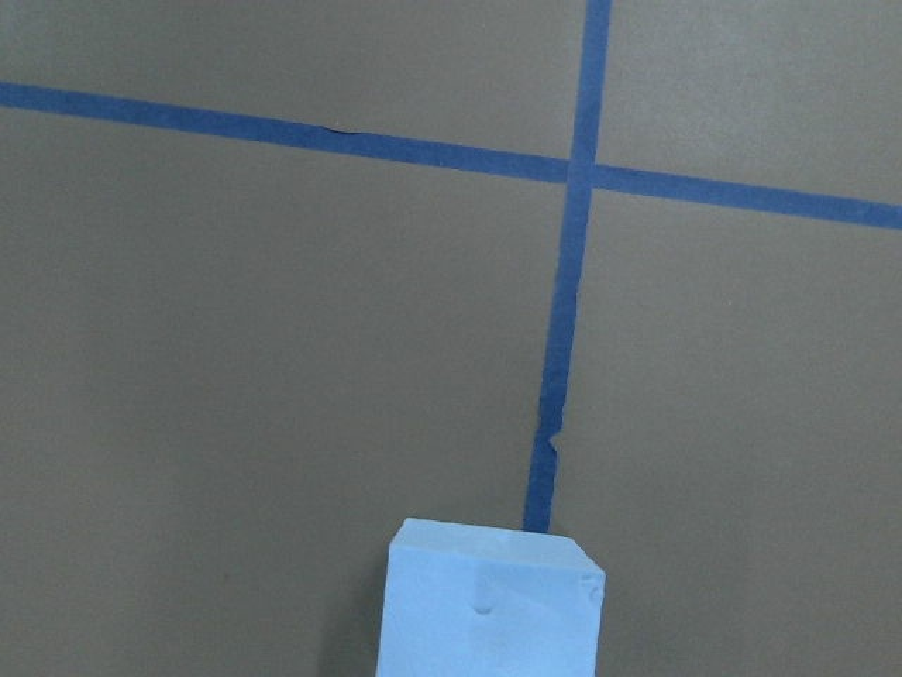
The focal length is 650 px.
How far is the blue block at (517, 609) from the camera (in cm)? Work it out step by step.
True size ≈ 5.7 cm
Edges: (386, 596), (599, 618)
Size in the image = √((599 - 386)² + (618 - 596)²) = 214 px
Depth = focal length · true size / size in the image = 650 · 5.7 / 214 = 17.3 cm
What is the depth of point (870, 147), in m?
0.254
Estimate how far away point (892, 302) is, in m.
0.246
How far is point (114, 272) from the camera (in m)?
0.250
